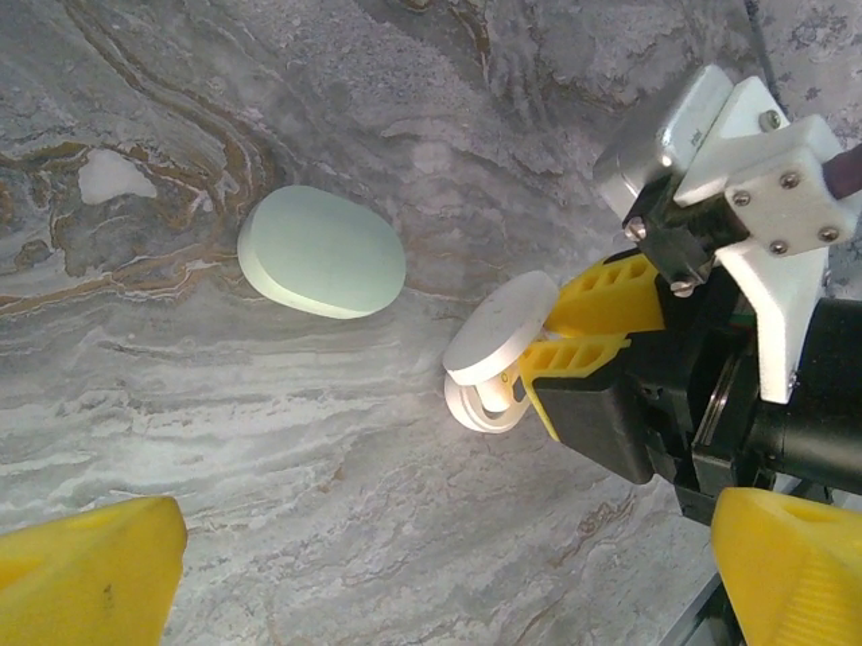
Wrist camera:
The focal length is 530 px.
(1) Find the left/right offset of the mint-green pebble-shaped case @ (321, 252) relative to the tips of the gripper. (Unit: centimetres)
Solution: left: 4.2
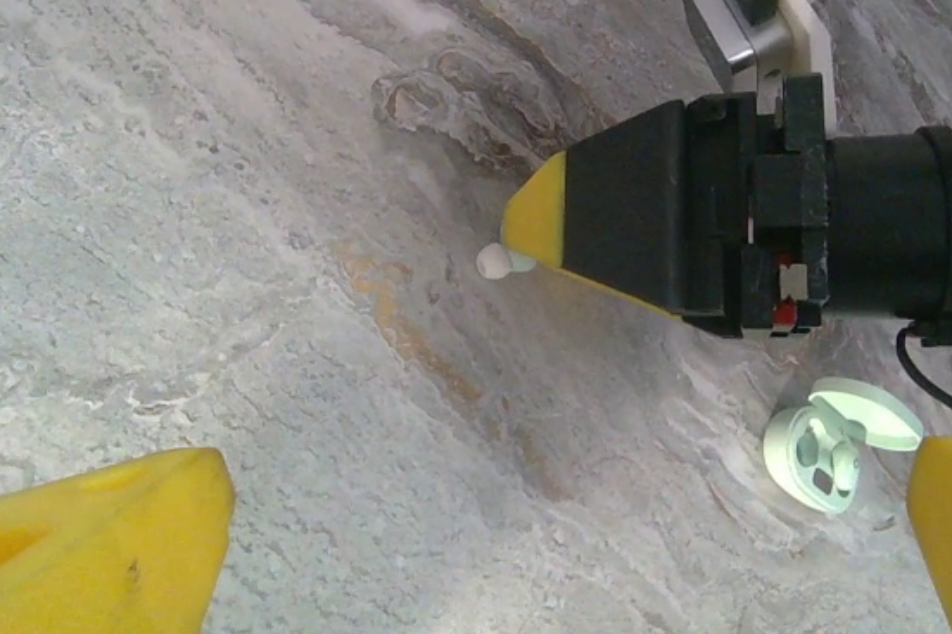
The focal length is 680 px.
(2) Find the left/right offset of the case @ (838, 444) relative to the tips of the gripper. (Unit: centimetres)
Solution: right: 13.3
